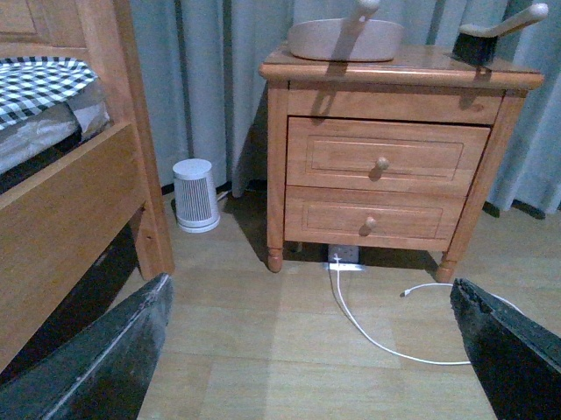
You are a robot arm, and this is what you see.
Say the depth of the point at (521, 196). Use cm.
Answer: 106.9 centimetres or so.
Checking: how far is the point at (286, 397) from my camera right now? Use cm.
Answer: Approximately 60.9 centimetres.
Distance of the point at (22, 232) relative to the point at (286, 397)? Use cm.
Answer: Roughly 47.9 centimetres in a straight line.
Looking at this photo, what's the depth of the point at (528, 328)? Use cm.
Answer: The point at (528, 328) sits about 7.8 centimetres away.
